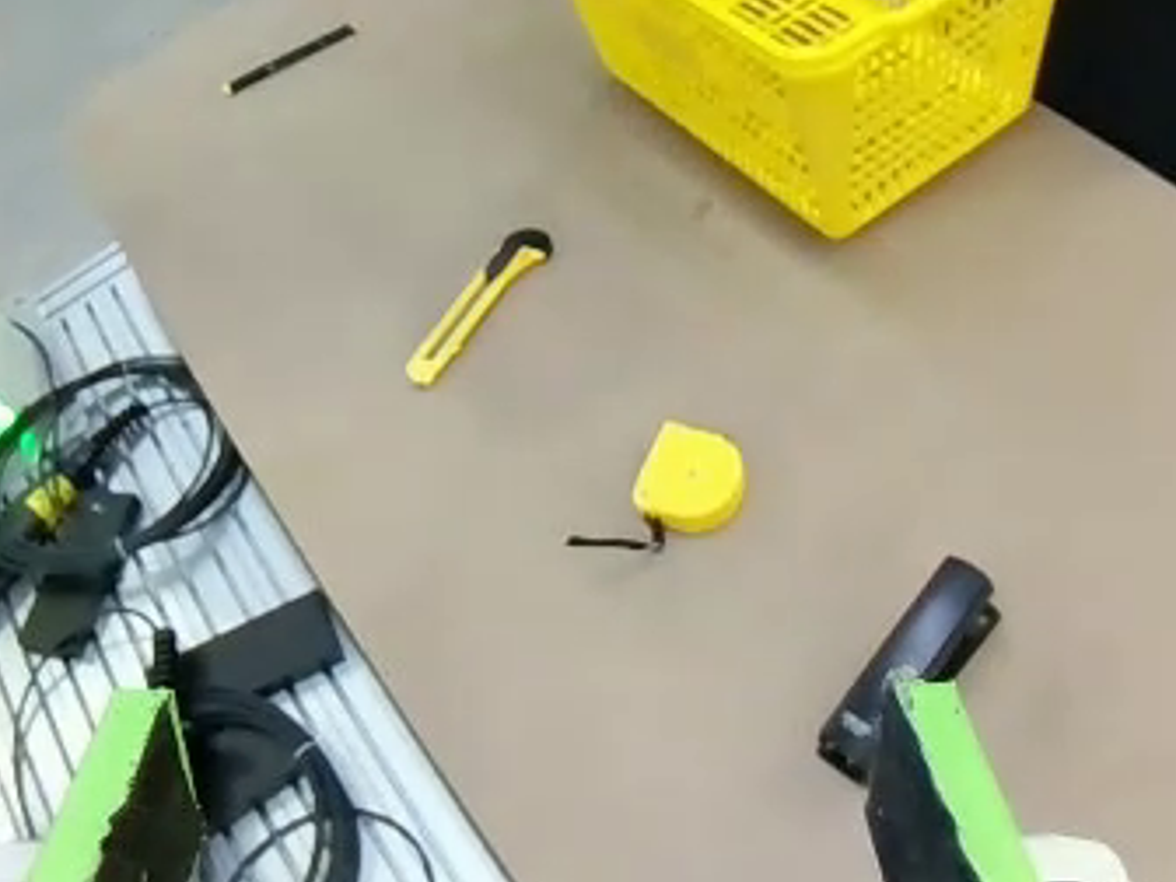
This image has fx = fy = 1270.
**the yellow-and-black utility knife at (477,306) or the yellow basket at (939,50) nearer to camera
Return JSON.**
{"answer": "yellow basket"}

**Quick check: the rounded yellow tape measure at (691,477) wider than 3 centimetres? Return JSON.**
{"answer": true}

**What distance separates the rounded yellow tape measure at (691,477) from the yellow-and-black utility knife at (477,306) (cm)? Return JSON.**
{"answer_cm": 21.9}

**what depth is the rounded yellow tape measure at (691,477) at
(Unit: cm) Return JSON.**
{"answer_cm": 70.9}

